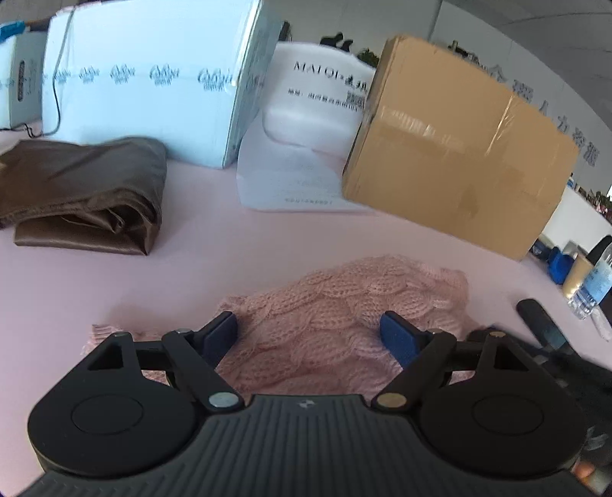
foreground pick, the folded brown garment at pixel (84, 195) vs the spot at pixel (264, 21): The folded brown garment at pixel (84, 195)
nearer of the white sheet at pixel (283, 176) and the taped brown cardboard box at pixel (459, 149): The taped brown cardboard box
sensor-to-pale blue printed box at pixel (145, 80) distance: 35 cm
